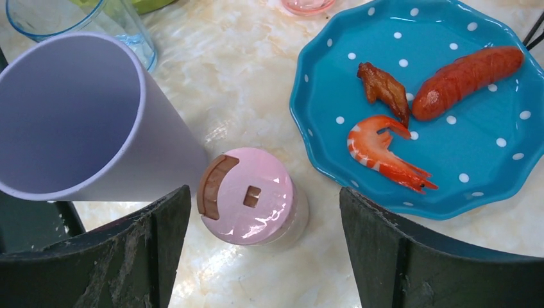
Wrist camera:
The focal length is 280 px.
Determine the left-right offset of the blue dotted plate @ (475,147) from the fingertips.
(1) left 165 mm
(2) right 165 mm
2
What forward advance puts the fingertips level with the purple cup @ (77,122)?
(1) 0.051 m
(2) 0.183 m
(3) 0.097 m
1
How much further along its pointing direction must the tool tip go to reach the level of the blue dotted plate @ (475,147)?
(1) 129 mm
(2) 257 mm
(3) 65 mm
3
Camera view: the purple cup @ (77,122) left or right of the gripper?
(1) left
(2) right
1
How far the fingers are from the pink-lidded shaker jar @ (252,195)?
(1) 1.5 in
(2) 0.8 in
2
